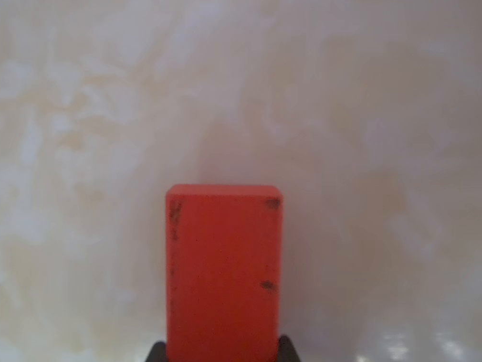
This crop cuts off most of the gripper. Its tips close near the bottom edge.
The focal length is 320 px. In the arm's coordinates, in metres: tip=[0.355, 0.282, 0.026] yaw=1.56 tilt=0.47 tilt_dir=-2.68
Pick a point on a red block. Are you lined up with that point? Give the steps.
Red block: pixel (222, 286)
Going straight down, the gripper lands at: (212, 359)
Offset right in the image ≈ 0.007 m
Offset up in the image ≈ 0.027 m
Image right, in the arm's axes = (cos(yaw), sin(yaw)) = (cos(1.56), sin(1.56)) = (0.011, 1.000)
Image up, in the arm's axes = (-sin(yaw), cos(yaw)) = (-1.000, 0.011)
Move = offset right * image right + offset up * image up = 0.007 * (0.011, 1.000) + 0.027 * (-1.000, 0.011) = (-0.027, 0.007) m
Target = tip + move = (0.355, 0.282) + (-0.027, 0.007) = (0.328, 0.289) m
Distance to move = sqrt((-0.027)^2 + 0.007^2) = 0.028 m
Lined up (within 0.02 m)? 0.028 >= 0.02, so no
